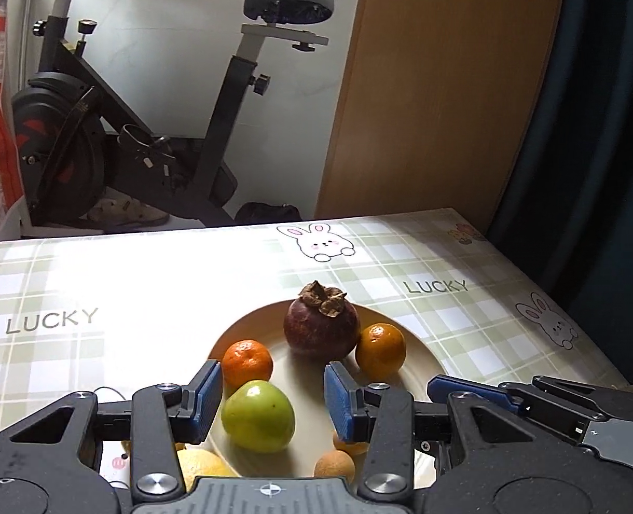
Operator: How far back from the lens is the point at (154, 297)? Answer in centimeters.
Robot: 34.1 centimeters.
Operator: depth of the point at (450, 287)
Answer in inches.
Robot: 17.6 inches.
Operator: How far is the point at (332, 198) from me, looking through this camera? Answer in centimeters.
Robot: 66.5 centimeters.
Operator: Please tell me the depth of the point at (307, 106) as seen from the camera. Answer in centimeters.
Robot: 121.4 centimeters.
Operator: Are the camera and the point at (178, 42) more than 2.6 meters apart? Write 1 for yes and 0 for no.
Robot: 0
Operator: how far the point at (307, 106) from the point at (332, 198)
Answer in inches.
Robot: 26.7 inches.
